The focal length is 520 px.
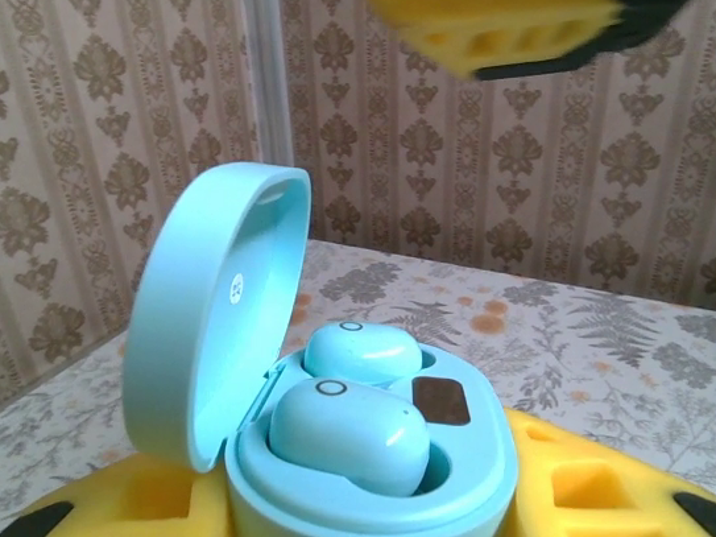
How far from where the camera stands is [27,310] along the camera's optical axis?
55.7 centimetres

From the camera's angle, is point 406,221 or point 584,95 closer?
point 584,95

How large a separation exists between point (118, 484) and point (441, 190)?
74.3cm

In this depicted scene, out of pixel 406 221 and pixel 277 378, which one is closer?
pixel 277 378

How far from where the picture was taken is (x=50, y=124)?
0.54 m

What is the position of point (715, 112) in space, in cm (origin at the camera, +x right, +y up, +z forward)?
(41.1, 17.9, 57.8)

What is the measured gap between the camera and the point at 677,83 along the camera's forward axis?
0.58 metres

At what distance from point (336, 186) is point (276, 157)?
11.4cm

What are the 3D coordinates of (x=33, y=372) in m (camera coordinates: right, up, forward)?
(-0.364, -0.117, 0.576)

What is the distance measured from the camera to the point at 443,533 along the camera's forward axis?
0.179ft

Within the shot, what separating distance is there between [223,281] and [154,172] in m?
0.66

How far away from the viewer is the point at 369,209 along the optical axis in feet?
2.79

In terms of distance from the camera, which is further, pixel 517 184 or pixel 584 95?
pixel 517 184

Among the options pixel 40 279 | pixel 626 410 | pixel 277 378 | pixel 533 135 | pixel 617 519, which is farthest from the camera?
pixel 533 135

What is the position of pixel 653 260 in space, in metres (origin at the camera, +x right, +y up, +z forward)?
(0.394, 0.011, 0.679)

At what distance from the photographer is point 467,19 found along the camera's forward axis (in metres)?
0.12

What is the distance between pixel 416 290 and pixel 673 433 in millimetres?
331

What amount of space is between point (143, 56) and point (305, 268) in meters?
0.35

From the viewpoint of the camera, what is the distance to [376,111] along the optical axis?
0.77 m

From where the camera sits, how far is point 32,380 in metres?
0.58

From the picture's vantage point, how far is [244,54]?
78.6 centimetres

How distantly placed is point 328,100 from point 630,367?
562 millimetres

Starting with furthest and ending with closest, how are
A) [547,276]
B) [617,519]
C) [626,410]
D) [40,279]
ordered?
[547,276] > [40,279] > [626,410] > [617,519]
